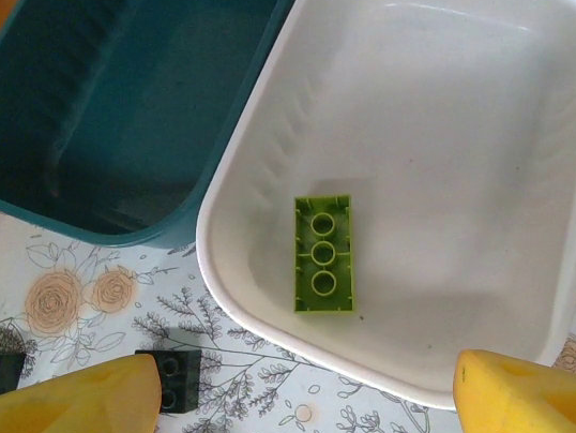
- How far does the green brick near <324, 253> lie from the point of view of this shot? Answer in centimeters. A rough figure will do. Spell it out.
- twenty-three centimetres
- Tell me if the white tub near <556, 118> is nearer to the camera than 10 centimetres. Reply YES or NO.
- NO
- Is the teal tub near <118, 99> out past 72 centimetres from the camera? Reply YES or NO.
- NO
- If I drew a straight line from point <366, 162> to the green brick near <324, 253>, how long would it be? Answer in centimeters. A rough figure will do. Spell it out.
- seven centimetres
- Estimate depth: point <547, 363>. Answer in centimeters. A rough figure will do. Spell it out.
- sixteen centimetres
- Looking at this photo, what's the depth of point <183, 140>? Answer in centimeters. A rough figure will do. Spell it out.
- twenty-eight centimetres
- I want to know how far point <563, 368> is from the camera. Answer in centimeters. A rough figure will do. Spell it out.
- twenty-one centimetres
